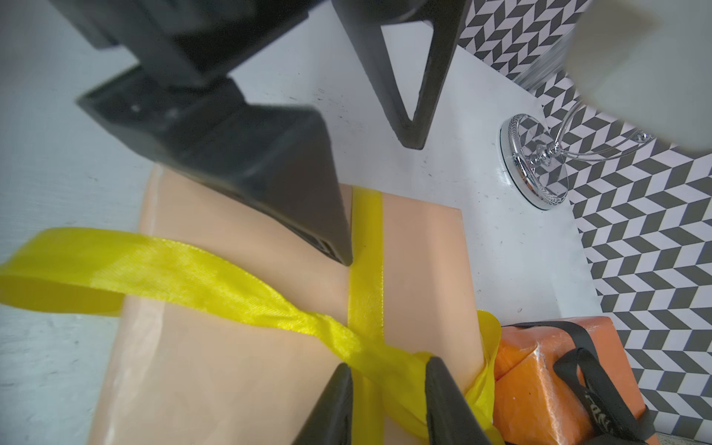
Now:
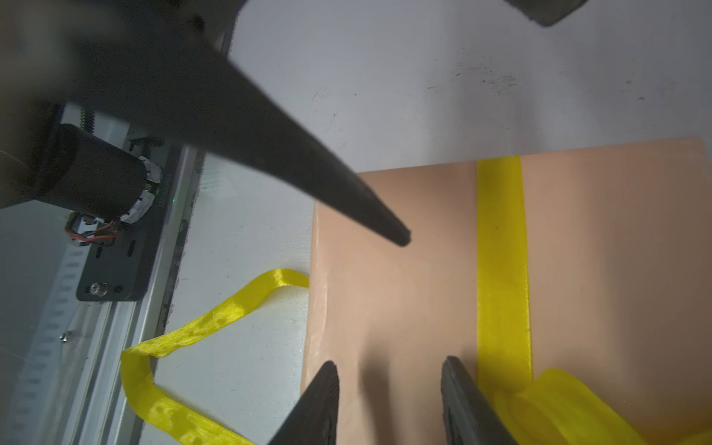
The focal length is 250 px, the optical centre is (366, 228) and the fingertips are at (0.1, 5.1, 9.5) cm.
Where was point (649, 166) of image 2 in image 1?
[444, 224]
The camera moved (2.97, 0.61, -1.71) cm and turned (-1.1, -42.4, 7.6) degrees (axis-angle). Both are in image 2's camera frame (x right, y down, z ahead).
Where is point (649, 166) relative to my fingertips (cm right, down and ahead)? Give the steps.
Match in image 1: (444, 224)
Lens distortion: small
Corrected for the turn = (444, 224) rotated by (1.1, 42.4, -7.6) degrees = (790, 173)
Shift in x = 790 - 649 = 141 px
Pixels from centre = 790 - 366 = 424 px
Depth = (focal length × move right - pixels from centre × move ahead) / shift = (250 × 2.97 - 424 × (-1.71)) / 141 = (742.5 - (-725.04)) / 141 = 1467.54 / 141 = 10.4 cm
Right of the camera ≈ 11.8 cm
Down from the camera ≈ -2.4 cm
From the fingertips = (right, down, depth) - fingertips = (11.8, -2.4, 10.4) - (0.1, 5.1, 9.5) = (11.7, -7.5, 0.9) cm
Between the fingers? no
